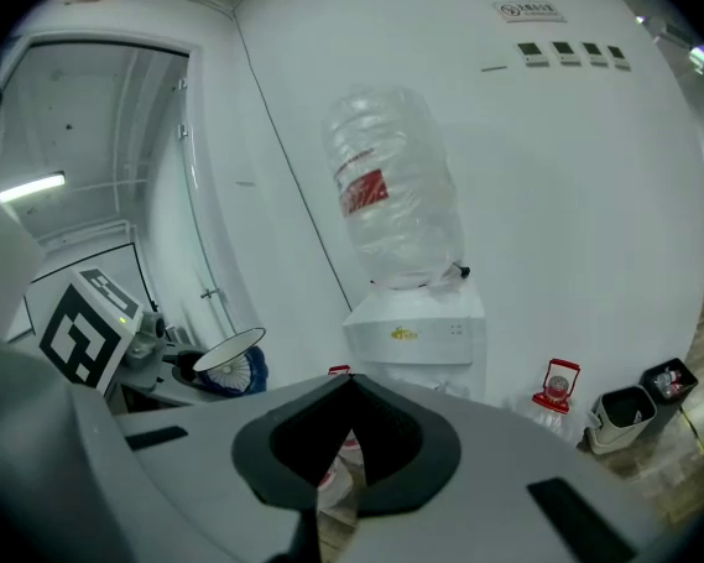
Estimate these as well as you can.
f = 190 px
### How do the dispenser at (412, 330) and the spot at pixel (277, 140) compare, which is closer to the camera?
dispenser at (412, 330)

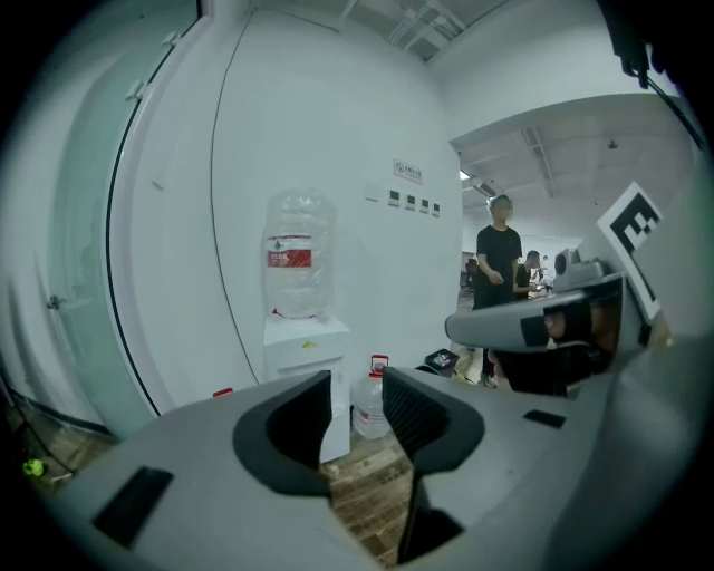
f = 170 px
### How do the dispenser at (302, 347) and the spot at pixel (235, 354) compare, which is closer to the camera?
dispenser at (302, 347)

